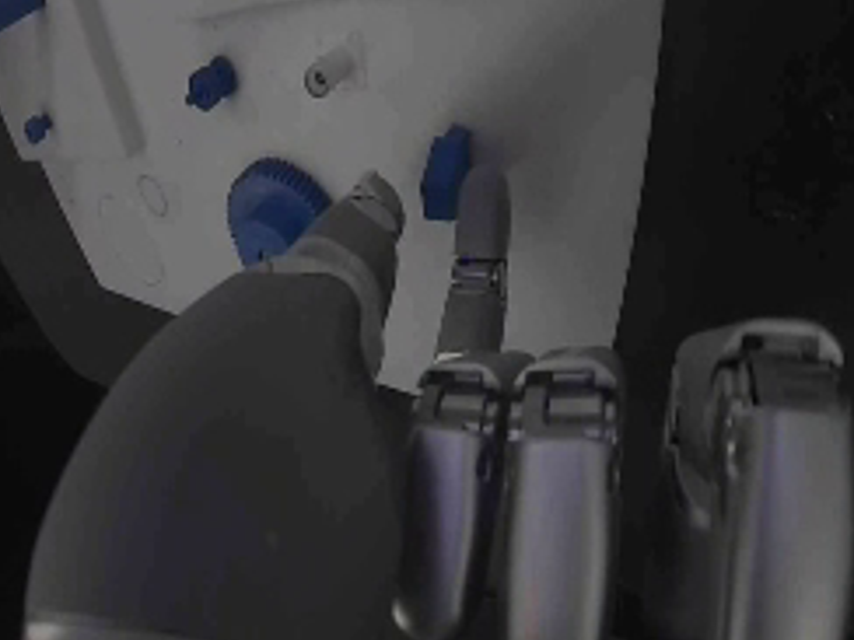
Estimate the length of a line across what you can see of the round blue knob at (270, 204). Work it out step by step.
True size ≈ 4.0 cm
Endpoints: (236, 239), (303, 172)
Size in the image = √((303 - 236)² + (239 - 172)²) = 95 px
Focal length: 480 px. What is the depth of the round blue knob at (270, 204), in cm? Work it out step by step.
Depth = focal length · true size / size in the image = 480 · 4.0 / 95 = 20.2 cm
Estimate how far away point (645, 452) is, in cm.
19.8
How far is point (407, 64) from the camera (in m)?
0.146
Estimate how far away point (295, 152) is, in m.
0.188
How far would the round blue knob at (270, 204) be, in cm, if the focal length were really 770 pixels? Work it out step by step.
Depth = focal length · true size / size in the image = 770 · 4.0 / 95 = 32.4 cm
